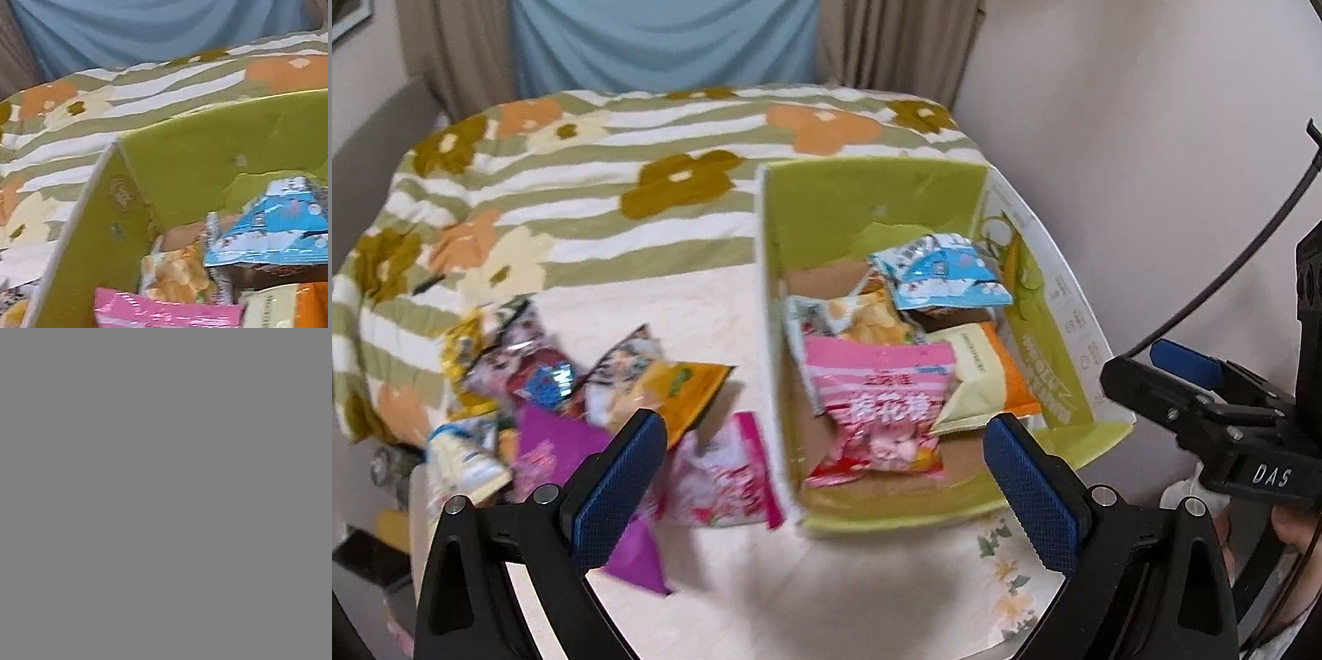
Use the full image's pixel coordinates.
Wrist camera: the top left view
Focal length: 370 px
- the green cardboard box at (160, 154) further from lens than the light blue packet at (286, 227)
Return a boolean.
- True
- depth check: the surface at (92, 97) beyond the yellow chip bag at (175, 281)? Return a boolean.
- True
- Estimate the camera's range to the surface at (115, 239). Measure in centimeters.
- The depth is 35.5 centimeters.
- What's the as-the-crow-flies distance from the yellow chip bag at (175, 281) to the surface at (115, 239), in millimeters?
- Close to 91 millimeters.
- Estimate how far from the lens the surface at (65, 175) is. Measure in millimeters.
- It's roughly 1033 millimeters from the lens.
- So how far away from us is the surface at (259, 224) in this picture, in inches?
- Its depth is about 11.0 inches.
